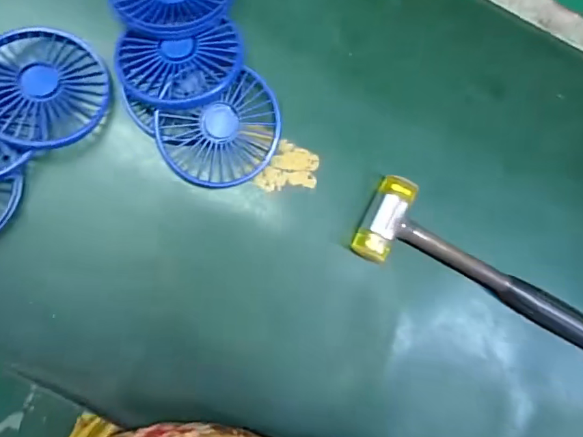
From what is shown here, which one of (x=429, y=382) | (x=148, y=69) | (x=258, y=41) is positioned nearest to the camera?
(x=148, y=69)

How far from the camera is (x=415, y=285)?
0.37 m

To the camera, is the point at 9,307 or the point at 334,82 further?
the point at 334,82

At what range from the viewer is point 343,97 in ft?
1.15

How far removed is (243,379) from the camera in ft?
1.11

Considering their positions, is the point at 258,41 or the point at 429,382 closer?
the point at 258,41

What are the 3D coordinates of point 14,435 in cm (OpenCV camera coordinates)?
(-57.3, 43.7, 92.5)

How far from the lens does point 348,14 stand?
1.110ft

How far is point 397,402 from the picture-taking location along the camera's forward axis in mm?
360

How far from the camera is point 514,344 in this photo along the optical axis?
372mm

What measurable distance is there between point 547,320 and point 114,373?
0.986ft

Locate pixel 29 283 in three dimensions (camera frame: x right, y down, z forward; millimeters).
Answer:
(-179, 43, 295)

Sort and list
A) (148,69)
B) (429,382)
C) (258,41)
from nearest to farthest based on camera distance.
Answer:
(148,69), (258,41), (429,382)

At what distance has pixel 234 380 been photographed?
338 millimetres

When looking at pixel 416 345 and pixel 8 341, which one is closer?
pixel 8 341

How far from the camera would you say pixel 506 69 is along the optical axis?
37.1cm

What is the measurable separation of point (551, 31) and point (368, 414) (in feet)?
1.08

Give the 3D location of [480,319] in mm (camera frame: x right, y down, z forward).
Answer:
(134, 70, 367)

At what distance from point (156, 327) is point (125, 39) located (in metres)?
0.20

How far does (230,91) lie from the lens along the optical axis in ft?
0.99

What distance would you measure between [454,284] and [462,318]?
25 mm

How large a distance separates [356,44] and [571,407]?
1.016 feet

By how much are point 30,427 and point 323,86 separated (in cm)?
97.8
